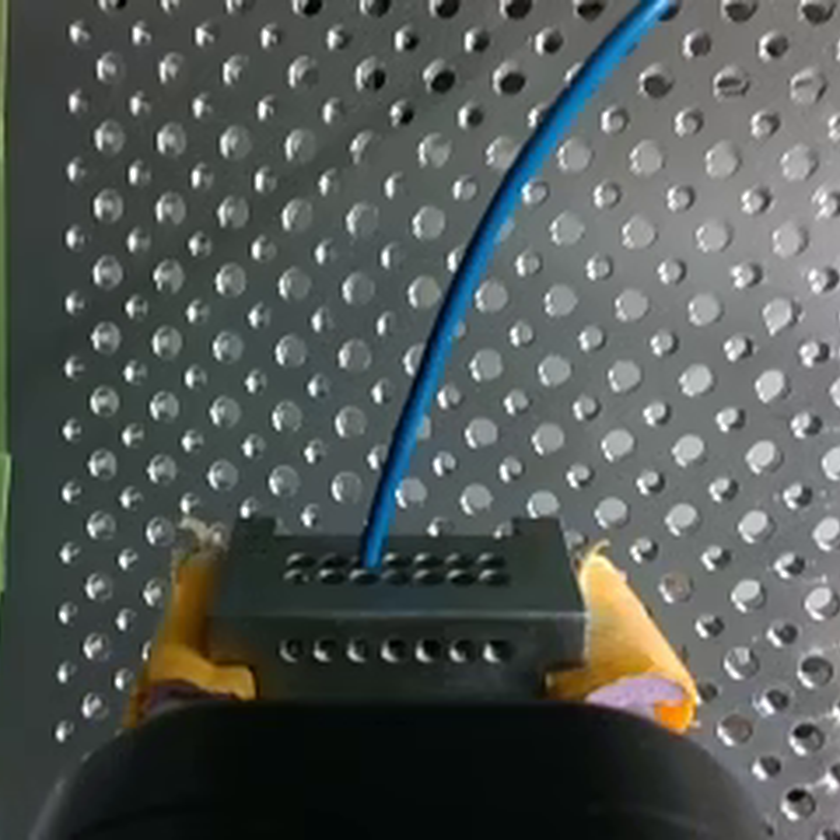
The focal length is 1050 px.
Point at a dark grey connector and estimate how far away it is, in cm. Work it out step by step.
Pixel: (397, 589)
Edge pixels: (208, 610), (582, 610)
Size in the image = 582 − 208 = 374 px
Physical size ≈ 4.4 cm
Distance = focal length × physical size / size in the image = 1050 × 4.4 / 374 = 12.4 cm
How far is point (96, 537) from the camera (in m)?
0.343
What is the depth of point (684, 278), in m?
0.298
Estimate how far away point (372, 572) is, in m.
0.131
